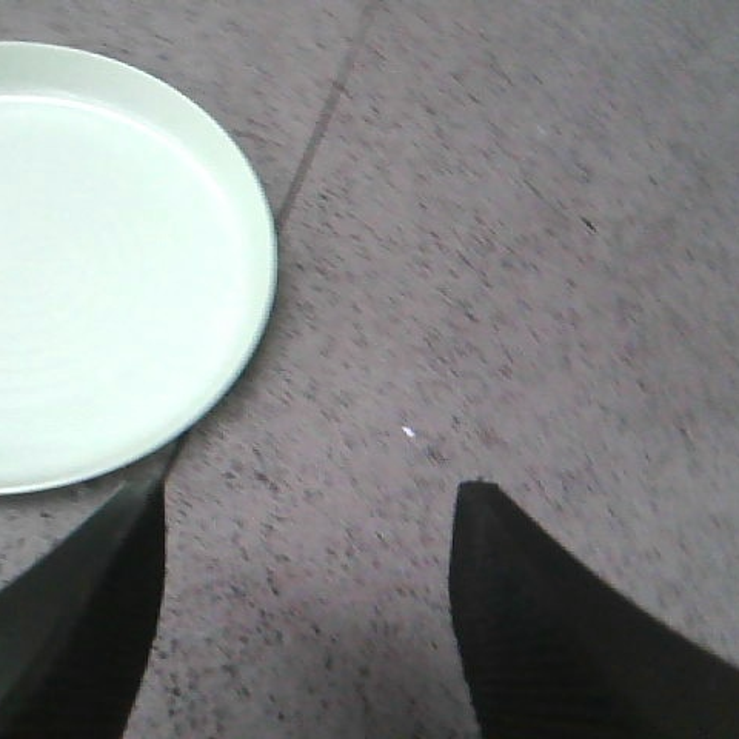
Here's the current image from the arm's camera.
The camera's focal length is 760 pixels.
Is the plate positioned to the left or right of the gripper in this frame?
left
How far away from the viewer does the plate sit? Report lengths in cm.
27.5 cm
